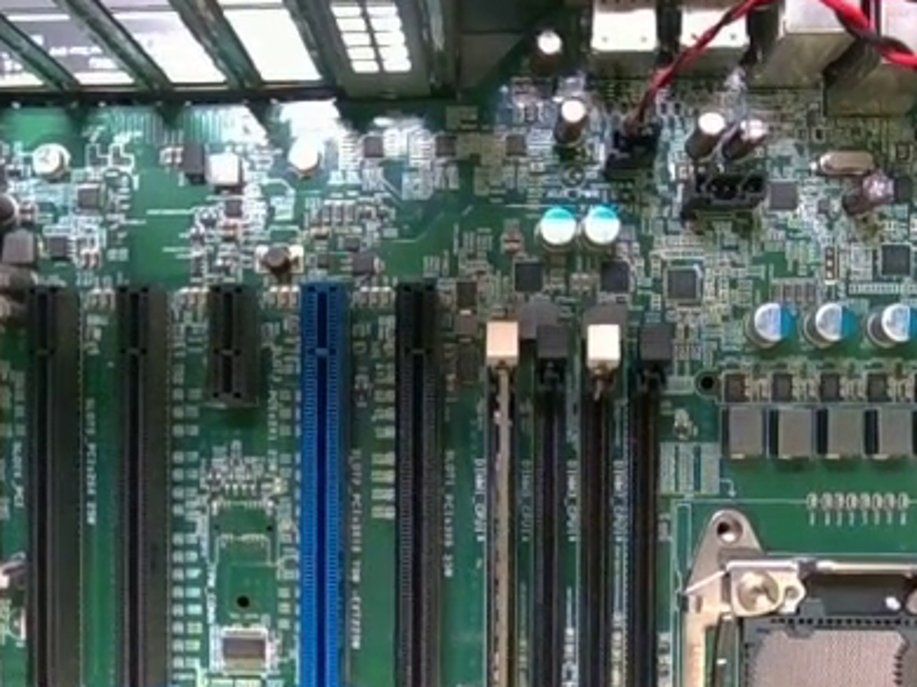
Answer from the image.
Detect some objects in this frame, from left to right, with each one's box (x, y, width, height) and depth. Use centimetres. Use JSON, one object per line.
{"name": "cylindrical capacitor", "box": [536, 207, 42, 45], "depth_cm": 19.6}
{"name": "cylindrical capacitor", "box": [578, 205, 43, 49], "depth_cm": 19.5}
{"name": "cylindrical capacitor", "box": [719, 118, 50, 44], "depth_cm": 19.0}
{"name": "cylindrical capacitor", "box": [802, 301, 49, 47], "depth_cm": 19.4}
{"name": "cylindrical capacitor", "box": [842, 172, 51, 47], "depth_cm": 19.0}
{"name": "cylindrical capacitor", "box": [865, 304, 50, 44], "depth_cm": 19.3}

